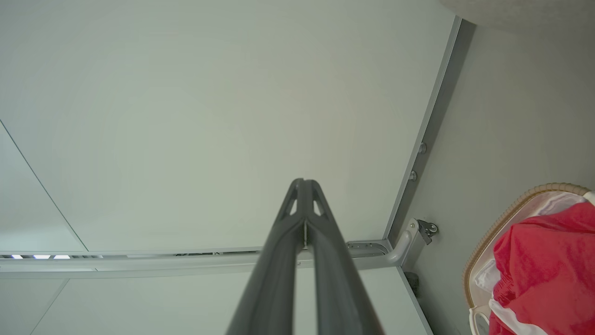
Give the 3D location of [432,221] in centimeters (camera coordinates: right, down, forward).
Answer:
(44.3, 17.7, 73.7)

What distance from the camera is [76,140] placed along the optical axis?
58.3cm

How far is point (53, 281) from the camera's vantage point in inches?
26.73

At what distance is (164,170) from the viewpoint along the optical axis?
665mm

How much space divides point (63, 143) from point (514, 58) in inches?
43.40

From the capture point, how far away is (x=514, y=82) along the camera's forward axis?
46.1cm

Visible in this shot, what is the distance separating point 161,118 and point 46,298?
665 mm

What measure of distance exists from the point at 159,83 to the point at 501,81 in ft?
2.600

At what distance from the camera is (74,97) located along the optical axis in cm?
52.9

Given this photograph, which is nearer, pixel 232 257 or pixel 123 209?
pixel 123 209

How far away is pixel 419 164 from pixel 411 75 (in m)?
0.343

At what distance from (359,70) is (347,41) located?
7.9 centimetres

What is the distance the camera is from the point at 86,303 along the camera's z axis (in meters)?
0.648

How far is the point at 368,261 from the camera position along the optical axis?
0.798 metres

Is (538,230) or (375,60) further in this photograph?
(375,60)

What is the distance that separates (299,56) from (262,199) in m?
0.452

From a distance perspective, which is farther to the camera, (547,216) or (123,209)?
(123,209)

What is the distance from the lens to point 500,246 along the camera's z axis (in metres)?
0.341

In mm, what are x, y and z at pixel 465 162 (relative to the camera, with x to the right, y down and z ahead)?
(452, -13, 602)

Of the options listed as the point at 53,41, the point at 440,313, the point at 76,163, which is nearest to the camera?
the point at 53,41

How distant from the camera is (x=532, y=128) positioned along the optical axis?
1.406ft

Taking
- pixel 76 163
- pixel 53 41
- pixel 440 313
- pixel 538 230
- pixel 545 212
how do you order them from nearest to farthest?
pixel 538 230, pixel 545 212, pixel 53 41, pixel 76 163, pixel 440 313

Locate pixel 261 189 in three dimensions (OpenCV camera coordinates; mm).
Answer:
(-118, 73, 746)
